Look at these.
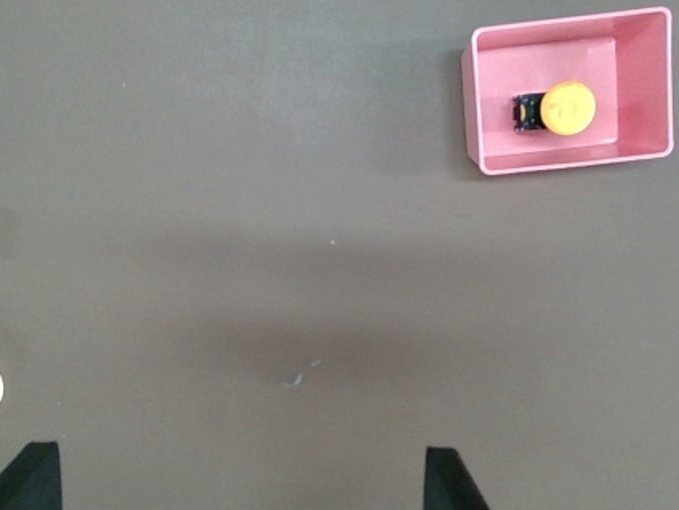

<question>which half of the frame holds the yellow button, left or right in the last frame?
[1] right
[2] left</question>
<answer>[1]</answer>
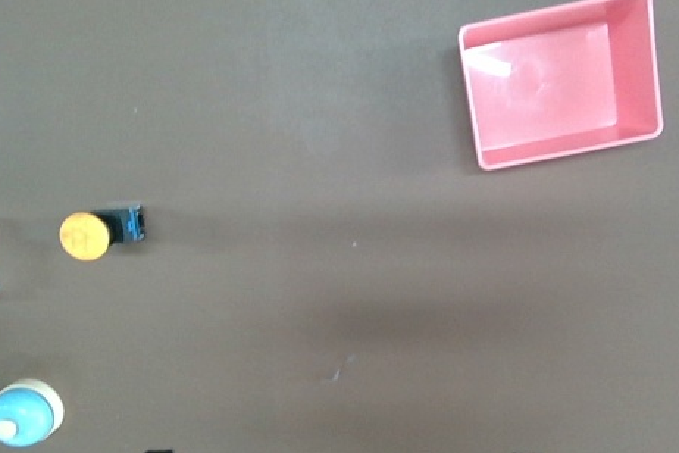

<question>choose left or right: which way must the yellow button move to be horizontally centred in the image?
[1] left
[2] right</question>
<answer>[2]</answer>
